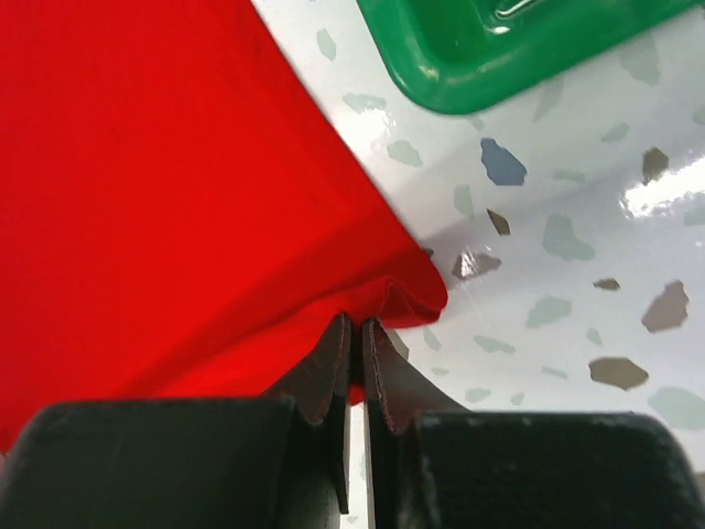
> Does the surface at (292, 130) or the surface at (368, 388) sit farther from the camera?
surface at (292, 130)
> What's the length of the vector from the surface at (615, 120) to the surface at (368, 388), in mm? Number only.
125
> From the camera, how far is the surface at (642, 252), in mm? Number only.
156
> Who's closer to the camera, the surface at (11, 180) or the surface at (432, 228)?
surface at (432, 228)
